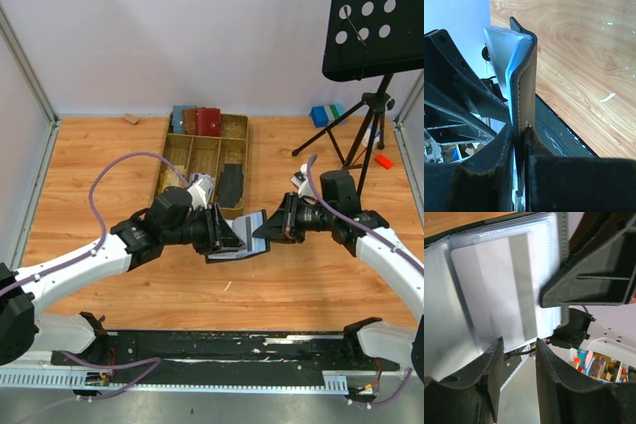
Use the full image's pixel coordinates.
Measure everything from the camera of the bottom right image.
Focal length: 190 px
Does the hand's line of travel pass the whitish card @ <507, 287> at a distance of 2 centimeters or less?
no

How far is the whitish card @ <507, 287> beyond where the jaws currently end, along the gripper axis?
1.8 centimeters

